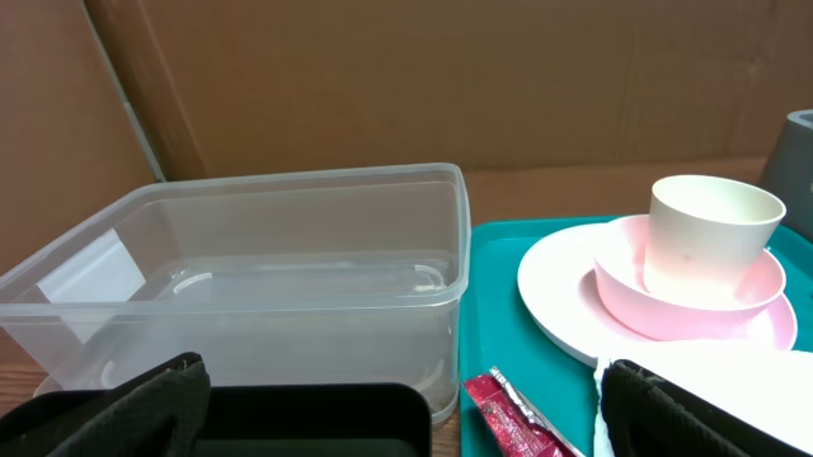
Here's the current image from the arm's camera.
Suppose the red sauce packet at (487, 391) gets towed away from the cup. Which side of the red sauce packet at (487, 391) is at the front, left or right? left
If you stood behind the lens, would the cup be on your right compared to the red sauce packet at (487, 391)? yes
